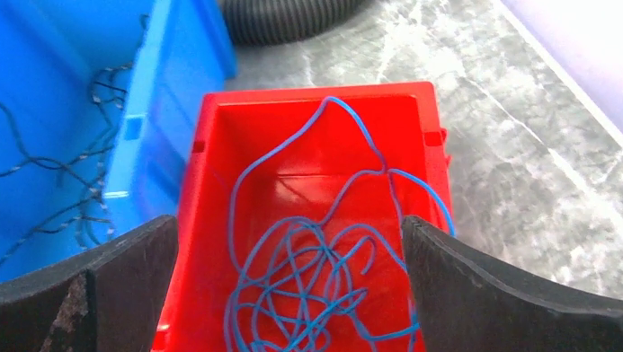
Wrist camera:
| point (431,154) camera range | 17 cm |
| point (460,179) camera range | 25 cm |
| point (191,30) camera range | 24 cm |
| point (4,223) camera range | 24 cm |
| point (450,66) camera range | 30 cm |
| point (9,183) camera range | 25 cm |
